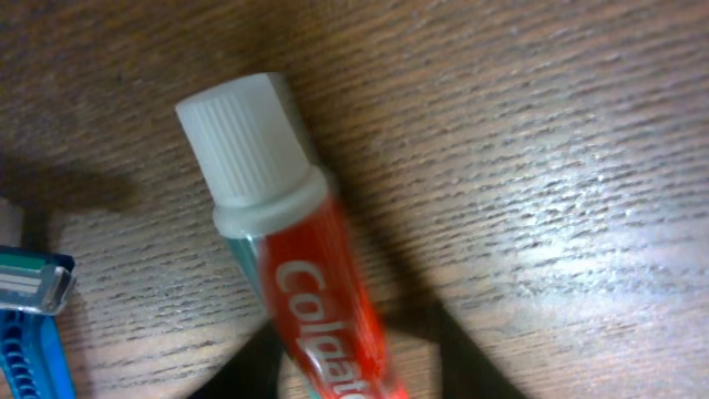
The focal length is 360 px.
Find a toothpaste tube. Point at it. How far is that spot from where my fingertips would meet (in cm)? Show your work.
Where the fingertips would meet: pixel (350, 330), depth ~ 9.5 cm
Toothpaste tube: pixel (279, 221), depth ~ 6.1 cm
Ahead = object depth - fingertip depth = 6.1 - 9.5 = -3.4 cm
Right of the fingertips ~ -1.2 cm
Down from the fingertips ~ -3.1 cm
Straight-line distance = sqrt(ahead**2 + right**2 + down**2) = sqrt((-3.4)**2 + (-1.2)**2 + (-3.1)**2) = 4.8 cm
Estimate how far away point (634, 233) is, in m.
0.084
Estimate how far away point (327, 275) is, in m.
0.067
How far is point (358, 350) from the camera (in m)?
0.075
